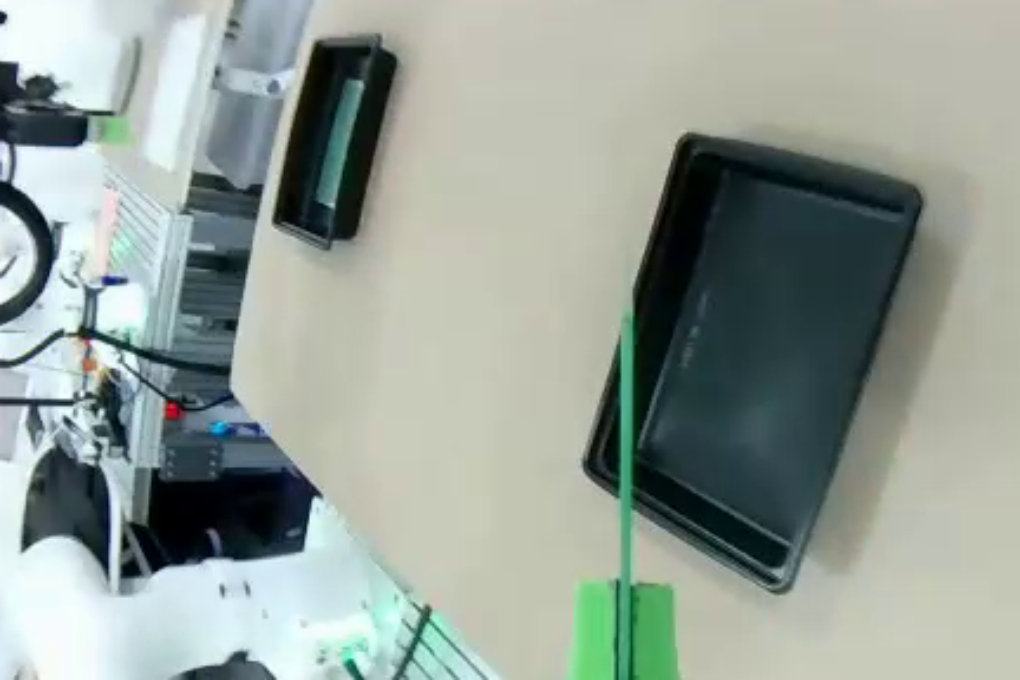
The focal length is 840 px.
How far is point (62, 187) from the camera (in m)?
2.47
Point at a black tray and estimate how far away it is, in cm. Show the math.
Pixel: (777, 251)
Endpoints: (681, 535), (806, 158)
Apparent span = sqrt((806 - 681)^2 + (535 - 158)^2) = 397 px
Physical span ≈ 18.8 cm
Distance = focal length * physical span / apparent span = 840 * 18.8 / 397 = 39.8 cm
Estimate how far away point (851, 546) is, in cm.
37.3
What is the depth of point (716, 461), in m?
0.43
